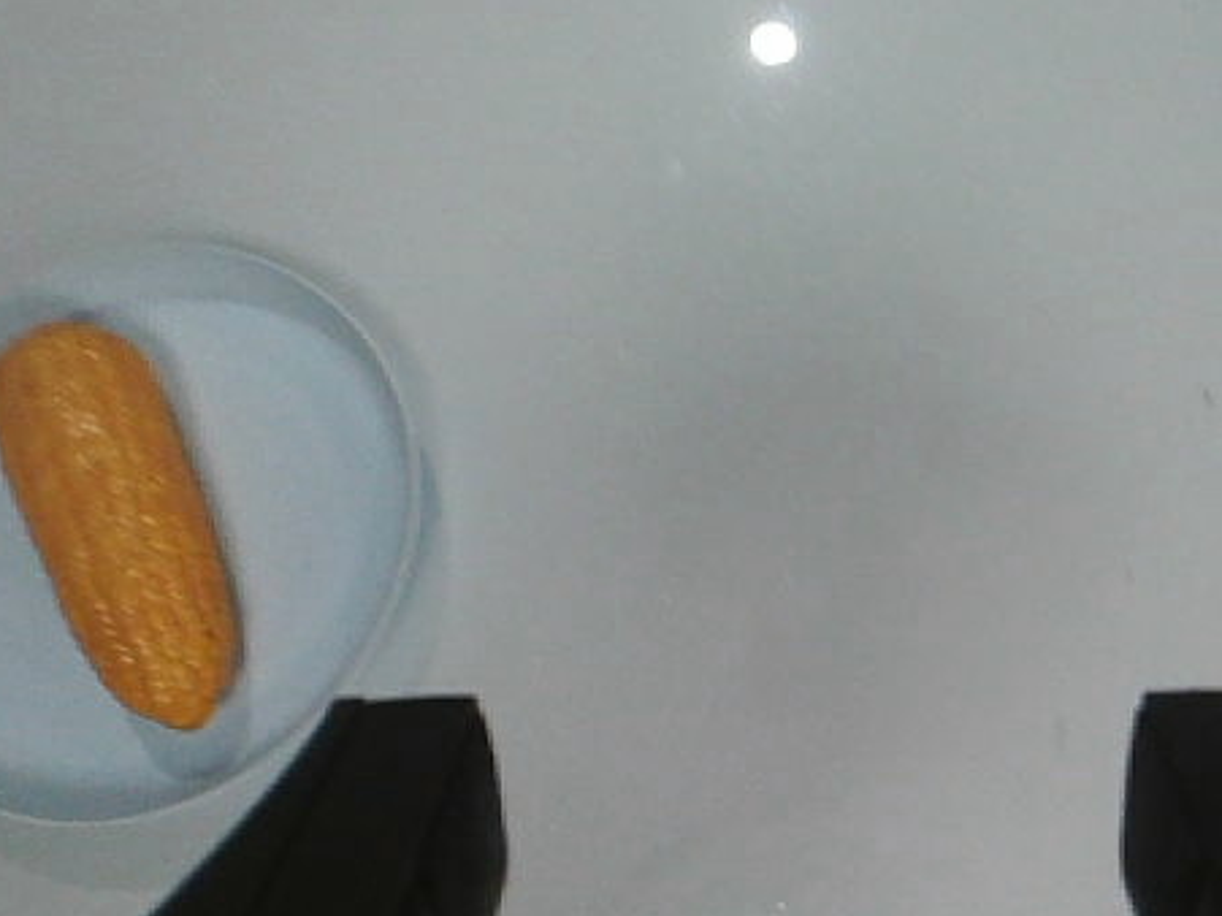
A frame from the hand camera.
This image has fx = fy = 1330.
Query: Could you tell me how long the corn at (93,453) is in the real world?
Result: 0.13 metres
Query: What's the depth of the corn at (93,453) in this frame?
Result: 0.40 metres
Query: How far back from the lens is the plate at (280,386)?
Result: 0.44 metres
